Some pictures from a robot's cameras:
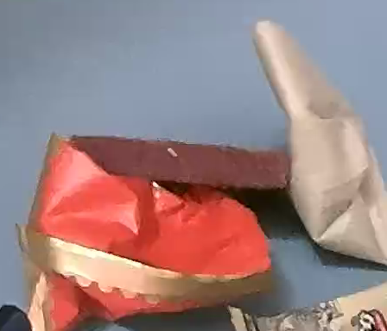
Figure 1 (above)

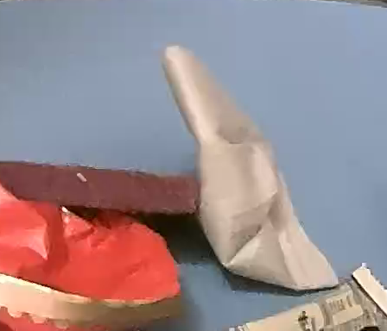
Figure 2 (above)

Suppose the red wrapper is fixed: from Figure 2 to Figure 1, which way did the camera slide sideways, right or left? left
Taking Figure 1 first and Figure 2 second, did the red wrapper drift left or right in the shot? left
